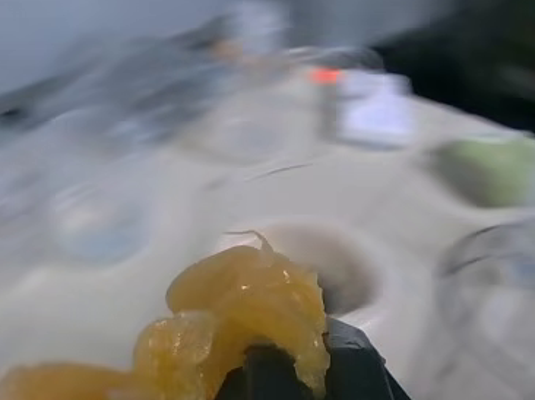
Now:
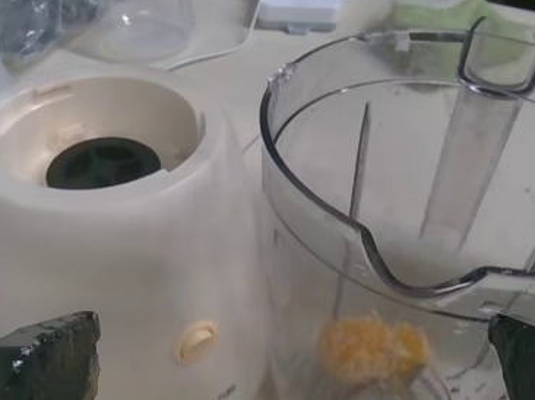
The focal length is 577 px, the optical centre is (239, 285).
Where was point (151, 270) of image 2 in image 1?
hidden
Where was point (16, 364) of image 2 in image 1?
on the gripper
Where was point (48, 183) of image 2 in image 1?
hidden
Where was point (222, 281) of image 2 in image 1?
hidden
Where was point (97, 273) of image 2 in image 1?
hidden
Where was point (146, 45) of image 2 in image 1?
[245, 150]
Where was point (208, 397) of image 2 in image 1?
out of view
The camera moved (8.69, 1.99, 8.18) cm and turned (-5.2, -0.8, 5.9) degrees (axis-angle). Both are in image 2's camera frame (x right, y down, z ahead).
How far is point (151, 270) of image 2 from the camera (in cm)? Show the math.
In image 1: hidden, so can't triangulate
Depth by eye ≈ 20.1 cm
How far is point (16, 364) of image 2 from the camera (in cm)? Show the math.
In image 1: it moves with the camera, so can't triangulate
Depth by eye ≈ 6.9 cm
